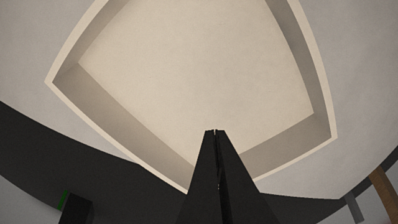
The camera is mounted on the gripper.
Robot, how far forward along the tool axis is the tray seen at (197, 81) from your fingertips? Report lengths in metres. 0.070 metres
